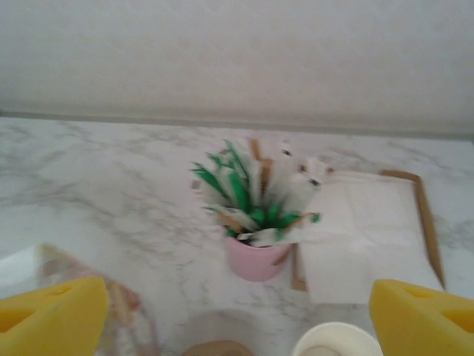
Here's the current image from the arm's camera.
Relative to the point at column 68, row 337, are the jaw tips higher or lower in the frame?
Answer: Higher
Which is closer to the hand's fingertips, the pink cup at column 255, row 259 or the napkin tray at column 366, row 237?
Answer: The pink cup
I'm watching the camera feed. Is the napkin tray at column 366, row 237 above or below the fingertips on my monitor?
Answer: Above
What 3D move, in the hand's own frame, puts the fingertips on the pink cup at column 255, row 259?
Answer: 22 mm to the right; 186 mm down; 228 mm forward
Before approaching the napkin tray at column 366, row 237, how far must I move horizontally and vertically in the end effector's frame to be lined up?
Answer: 202 mm to the right; 210 mm down
